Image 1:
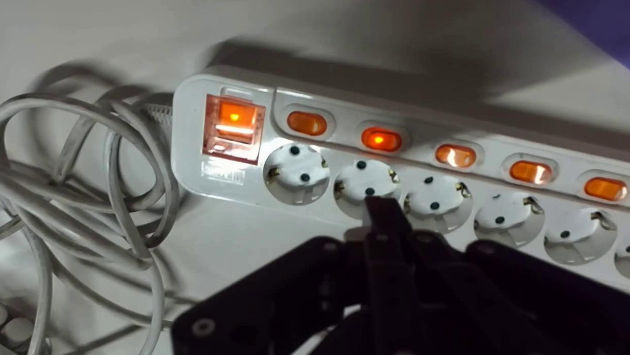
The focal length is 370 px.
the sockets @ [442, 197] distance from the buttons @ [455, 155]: 1.3 inches
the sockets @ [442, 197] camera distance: 9.0 inches
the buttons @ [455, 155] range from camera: 8.1 inches
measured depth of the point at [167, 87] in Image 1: 9.5 inches
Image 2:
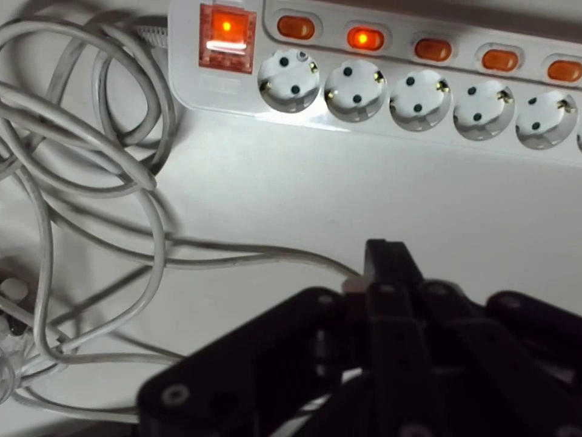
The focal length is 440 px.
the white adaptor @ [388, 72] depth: 10.8 inches
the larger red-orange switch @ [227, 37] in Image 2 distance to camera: 10.5 inches
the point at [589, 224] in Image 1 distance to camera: 9.0 inches
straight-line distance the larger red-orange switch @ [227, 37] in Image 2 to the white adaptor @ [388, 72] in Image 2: 3.9 inches
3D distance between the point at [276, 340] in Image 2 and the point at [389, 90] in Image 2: 8.7 inches
